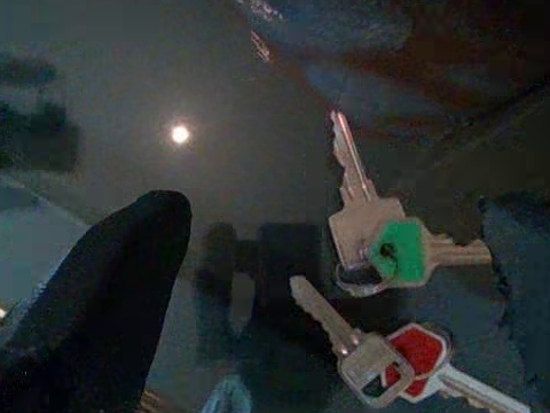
check: width of the green tag < 3.9cm? (yes/no)
Yes
What's the camera's distance to the green tag? Measure in cm.
Roughly 13.4cm
